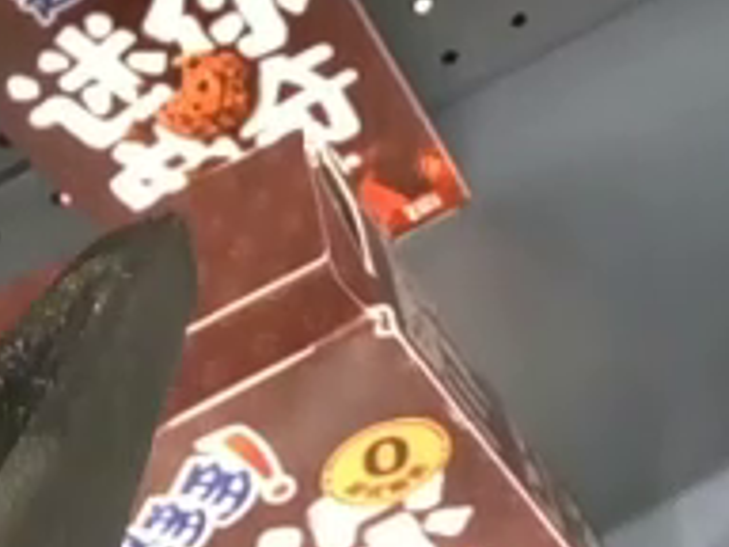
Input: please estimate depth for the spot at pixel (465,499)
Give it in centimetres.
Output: 20.8
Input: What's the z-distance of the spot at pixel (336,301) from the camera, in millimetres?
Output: 170
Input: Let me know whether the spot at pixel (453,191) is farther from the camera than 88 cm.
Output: no
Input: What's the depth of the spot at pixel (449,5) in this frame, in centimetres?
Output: 38.9
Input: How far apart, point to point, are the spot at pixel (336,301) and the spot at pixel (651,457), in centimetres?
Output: 16.3
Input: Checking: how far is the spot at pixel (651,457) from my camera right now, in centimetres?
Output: 30.9
